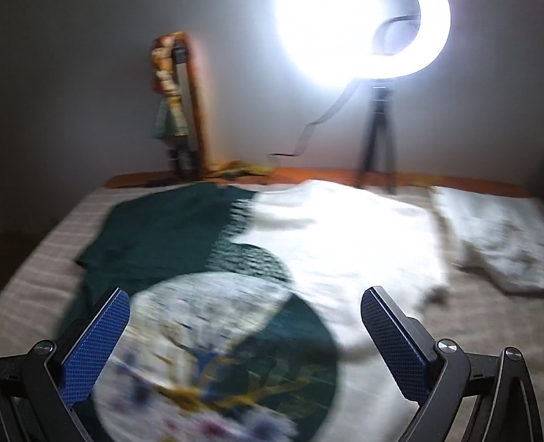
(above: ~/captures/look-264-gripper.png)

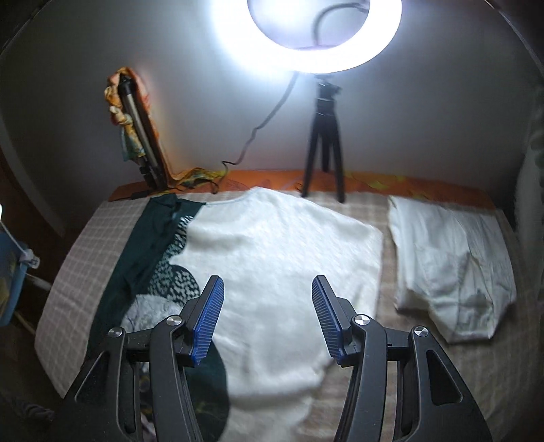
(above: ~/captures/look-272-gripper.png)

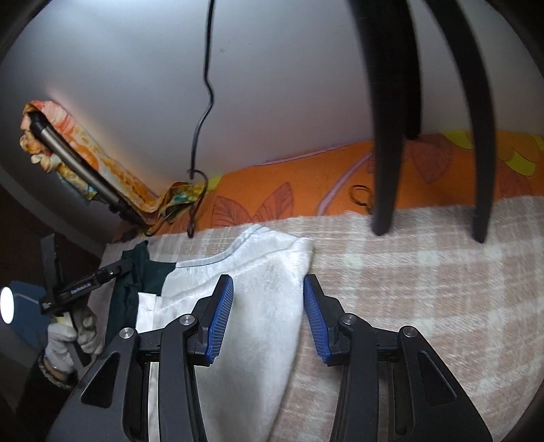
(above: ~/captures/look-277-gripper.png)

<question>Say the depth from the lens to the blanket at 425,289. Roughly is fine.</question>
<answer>8 centimeters</answer>
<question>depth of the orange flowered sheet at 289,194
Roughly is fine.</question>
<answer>18 centimeters</answer>
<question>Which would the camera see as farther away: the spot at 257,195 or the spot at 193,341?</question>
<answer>The spot at 257,195</answer>
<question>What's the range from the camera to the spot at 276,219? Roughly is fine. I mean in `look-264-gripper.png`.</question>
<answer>46 centimeters</answer>
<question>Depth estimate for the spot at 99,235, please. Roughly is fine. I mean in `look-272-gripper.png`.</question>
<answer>46 centimeters</answer>
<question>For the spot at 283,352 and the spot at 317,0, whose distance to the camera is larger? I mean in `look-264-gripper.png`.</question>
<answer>The spot at 317,0</answer>
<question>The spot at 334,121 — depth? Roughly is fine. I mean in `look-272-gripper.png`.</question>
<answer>32 centimeters</answer>
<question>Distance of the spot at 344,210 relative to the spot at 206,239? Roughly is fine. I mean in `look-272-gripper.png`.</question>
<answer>24 centimeters</answer>
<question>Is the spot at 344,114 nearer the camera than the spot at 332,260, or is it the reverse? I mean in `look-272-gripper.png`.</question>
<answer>The spot at 332,260</answer>
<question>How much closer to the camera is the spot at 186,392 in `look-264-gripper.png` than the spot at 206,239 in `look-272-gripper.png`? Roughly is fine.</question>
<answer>11 centimeters</answer>
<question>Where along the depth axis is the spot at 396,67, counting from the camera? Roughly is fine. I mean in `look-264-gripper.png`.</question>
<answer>45 centimeters</answer>
